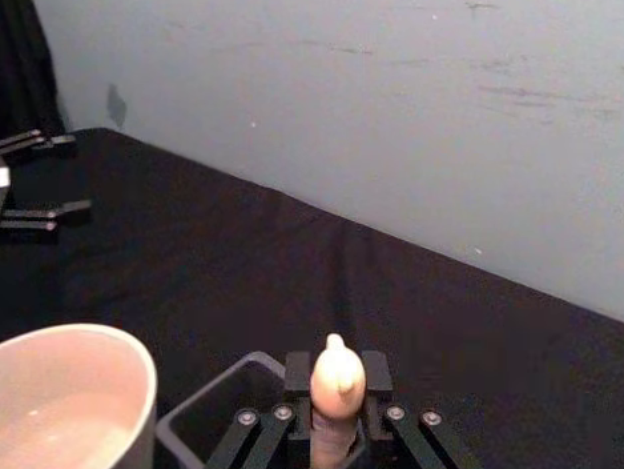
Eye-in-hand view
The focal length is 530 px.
### Depth reading at the cup at 15,428? (Unit: cm) Tell me briefly.
It's 32.5 centimetres away.

### For this image, is the spot at 281,232 less than 31 centimetres away from the camera? (yes/no)
no

### which of the spot at 176,12 and the spot at 19,59 does the camera see from farther away
Tell me briefly.
The spot at 19,59.

### How far is the cup at 15,428 located from the spot at 176,12? (Unit: cm) Tell me briefly.
~48.3 centimetres

### Checking: how far is the spot at 511,415 from my camera right now? (Unit: cm) Tell me briefly.
It's roughly 33.6 centimetres from the lens.

### How far is the spot at 321,89 from where the picture was taken? (Unit: cm) Tell me briefly.
The depth is 51.0 centimetres.

### As seen in the photo, which lies farther from the camera: the spot at 289,312 or the spot at 45,99? Tell me briefly.
It's the spot at 45,99.

